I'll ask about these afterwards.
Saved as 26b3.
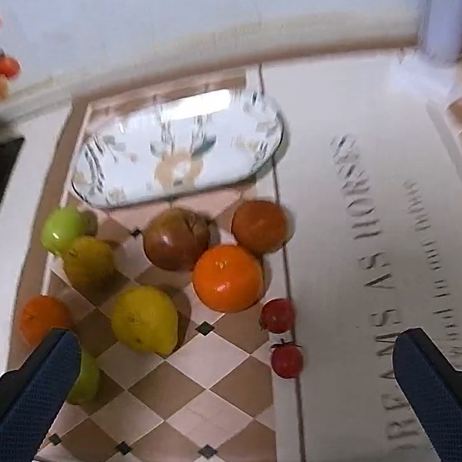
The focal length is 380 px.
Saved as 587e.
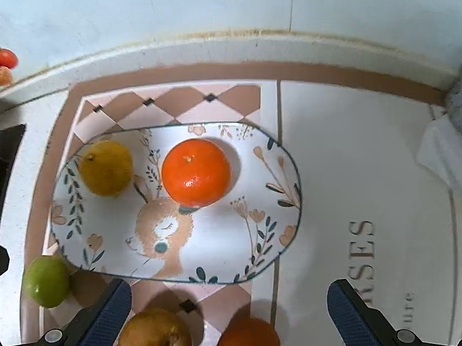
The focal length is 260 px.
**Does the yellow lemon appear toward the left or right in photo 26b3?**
left

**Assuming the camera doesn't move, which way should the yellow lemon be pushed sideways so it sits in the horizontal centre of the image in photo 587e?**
right

